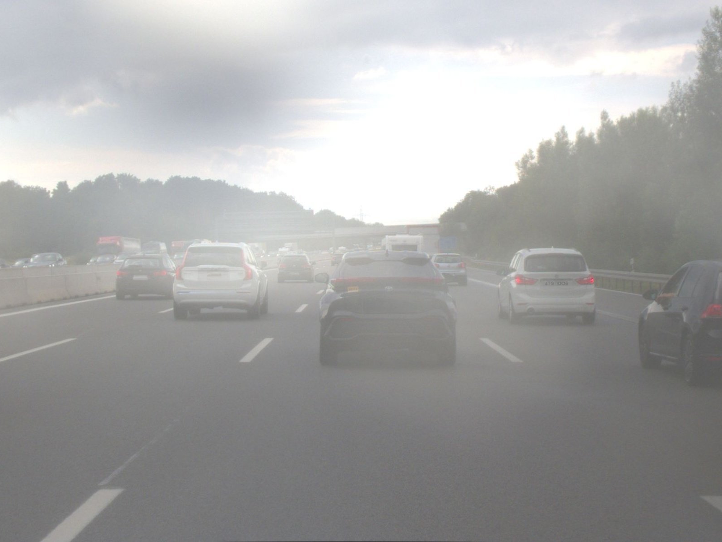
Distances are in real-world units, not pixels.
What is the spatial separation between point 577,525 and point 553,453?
10.4ft

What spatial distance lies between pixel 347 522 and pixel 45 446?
400 centimetres

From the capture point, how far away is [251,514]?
28.8 feet

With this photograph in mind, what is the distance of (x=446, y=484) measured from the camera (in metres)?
9.92

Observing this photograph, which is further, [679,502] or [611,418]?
[611,418]

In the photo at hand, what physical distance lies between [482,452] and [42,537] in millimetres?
4236

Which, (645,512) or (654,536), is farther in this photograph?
(645,512)

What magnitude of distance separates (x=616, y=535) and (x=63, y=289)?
138 feet

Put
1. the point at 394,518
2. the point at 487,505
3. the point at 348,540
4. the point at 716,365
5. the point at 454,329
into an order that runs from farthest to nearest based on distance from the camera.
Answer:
the point at 454,329
the point at 716,365
the point at 487,505
the point at 394,518
the point at 348,540

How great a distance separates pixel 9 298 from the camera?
1639 inches

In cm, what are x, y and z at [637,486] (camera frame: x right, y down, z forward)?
(175, 135, 980)

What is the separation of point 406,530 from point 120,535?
59.8 inches

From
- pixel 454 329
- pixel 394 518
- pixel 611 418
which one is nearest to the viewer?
pixel 394 518

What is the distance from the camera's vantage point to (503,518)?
866 cm

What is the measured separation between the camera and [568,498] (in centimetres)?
934

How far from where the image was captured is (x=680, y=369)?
16.2 metres

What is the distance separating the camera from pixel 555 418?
13746 mm

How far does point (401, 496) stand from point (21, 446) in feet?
11.9

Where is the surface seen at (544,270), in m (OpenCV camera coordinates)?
(3.70, -0.01, 31.16)

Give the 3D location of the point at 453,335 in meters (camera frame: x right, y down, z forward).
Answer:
(1.12, 0.78, 18.79)

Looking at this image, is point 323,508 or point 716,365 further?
point 716,365

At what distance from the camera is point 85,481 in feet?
32.9

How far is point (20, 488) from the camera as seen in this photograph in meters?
9.64
